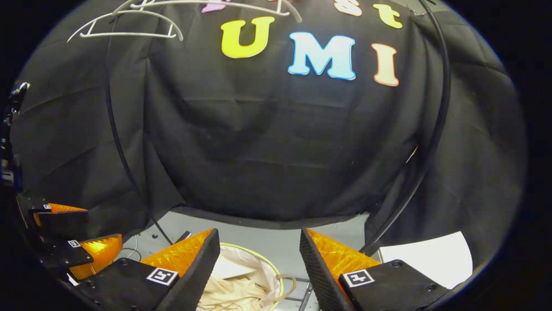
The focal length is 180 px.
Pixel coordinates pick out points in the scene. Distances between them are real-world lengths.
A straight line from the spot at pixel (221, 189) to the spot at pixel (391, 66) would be 131 cm long.
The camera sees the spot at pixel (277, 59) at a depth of 76 cm.
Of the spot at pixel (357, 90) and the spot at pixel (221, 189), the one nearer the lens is the spot at pixel (357, 90).
